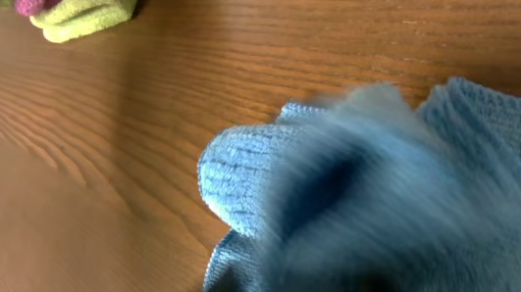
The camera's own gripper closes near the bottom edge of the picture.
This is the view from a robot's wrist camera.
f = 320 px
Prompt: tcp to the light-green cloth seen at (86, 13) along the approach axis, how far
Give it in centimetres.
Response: about 24.8 centimetres

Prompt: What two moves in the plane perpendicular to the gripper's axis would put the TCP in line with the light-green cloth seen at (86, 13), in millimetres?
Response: left: 191 millimetres / up: 81 millimetres

